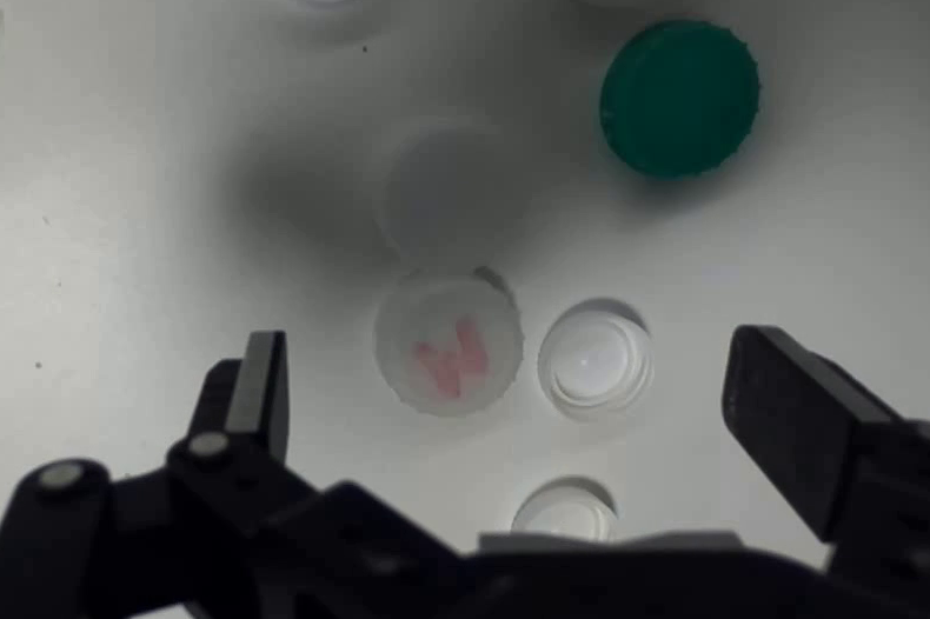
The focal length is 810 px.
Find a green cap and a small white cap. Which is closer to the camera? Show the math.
Green cap: at (678, 102), depth ≈ 20.6 cm
Small white cap: at (595, 364), depth ≈ 22.9 cm
Depths: 20.6 < 22.9
Closer: green cap
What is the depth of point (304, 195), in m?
0.205
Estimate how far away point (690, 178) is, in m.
0.220
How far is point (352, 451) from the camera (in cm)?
22.5
